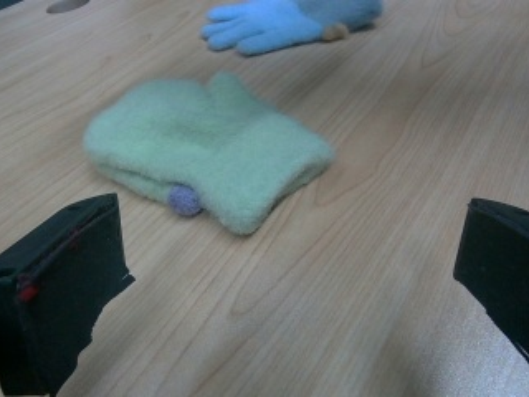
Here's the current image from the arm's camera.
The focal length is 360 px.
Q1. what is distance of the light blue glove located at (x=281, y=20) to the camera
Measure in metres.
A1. 0.268 m

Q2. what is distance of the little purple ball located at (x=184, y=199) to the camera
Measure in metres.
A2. 0.155 m

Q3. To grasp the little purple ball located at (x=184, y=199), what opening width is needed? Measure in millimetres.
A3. 13 mm

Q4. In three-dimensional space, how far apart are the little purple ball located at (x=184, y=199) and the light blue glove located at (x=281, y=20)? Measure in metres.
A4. 0.182 m

